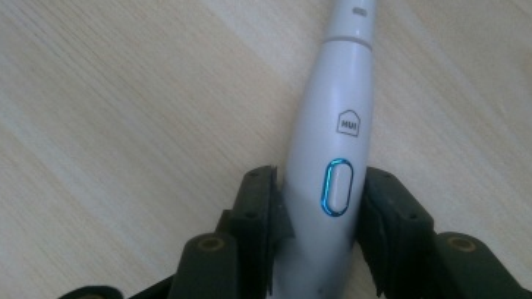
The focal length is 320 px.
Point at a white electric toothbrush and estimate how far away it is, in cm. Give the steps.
Position in the image: (327, 160)
Edge pixels: (288, 164), (364, 178)
Size in the image = sqrt((364 - 288)^2 + (178 - 164)^2) = 77 px
Real size: about 2.1 cm
Depth = focal length * real size / size in the image = 320 * 2.1 / 77 = 8.7 cm
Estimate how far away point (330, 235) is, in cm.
8.4
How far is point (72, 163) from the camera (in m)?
0.115
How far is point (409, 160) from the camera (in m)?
0.115
